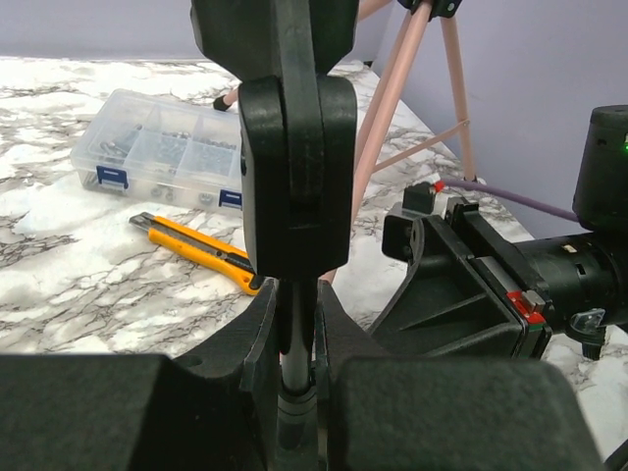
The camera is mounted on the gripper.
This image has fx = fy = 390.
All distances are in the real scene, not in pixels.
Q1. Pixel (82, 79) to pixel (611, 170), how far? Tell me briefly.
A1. About 59.3 cm.

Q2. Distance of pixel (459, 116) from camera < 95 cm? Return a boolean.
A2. true

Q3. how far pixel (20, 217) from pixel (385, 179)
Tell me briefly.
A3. That's roughly 42.6 cm.

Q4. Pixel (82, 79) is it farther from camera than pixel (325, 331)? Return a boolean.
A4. true

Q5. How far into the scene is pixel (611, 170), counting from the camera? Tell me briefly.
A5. Close to 19.9 cm.

